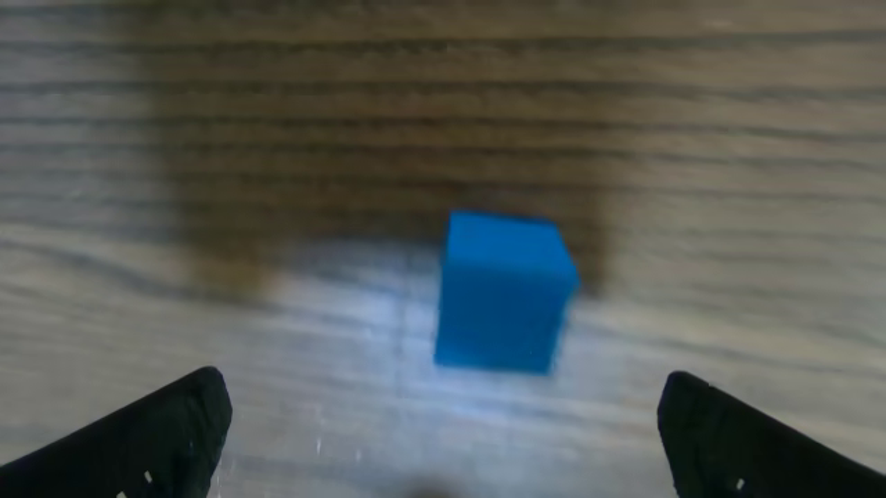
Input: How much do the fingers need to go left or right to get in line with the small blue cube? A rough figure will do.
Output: Right: 0.01 m
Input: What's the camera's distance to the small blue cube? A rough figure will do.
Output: About 0.09 m
